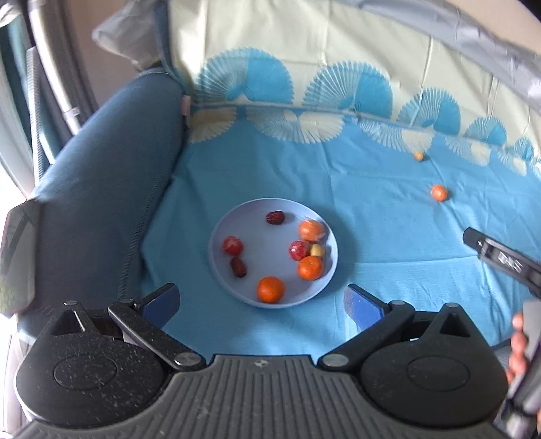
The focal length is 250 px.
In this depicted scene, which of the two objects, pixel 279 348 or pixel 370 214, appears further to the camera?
pixel 370 214

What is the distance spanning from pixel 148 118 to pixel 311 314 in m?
0.474

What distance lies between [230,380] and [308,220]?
36.2 cm

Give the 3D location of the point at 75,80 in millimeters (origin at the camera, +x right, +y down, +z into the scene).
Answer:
(-696, -536, 616)

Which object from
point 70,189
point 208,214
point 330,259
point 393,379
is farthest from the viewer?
point 208,214

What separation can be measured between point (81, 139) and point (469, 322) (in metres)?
0.523

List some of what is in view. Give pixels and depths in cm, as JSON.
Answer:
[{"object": "pale blue plate", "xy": [220, 243], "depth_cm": 39.1}, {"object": "blue sheet", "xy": [388, 236], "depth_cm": 42.3}]

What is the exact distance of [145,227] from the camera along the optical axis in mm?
403

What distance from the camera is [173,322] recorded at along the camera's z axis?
12.58 inches

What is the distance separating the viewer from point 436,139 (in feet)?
2.024

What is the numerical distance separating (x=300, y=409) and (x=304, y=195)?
46.1cm

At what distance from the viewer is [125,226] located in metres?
0.344

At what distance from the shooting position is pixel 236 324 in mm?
328

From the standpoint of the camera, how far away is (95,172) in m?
0.310

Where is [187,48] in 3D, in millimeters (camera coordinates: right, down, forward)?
(-197, -460, 514)

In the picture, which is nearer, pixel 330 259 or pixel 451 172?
pixel 330 259

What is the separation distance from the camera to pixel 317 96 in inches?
23.84

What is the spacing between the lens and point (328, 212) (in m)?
0.461
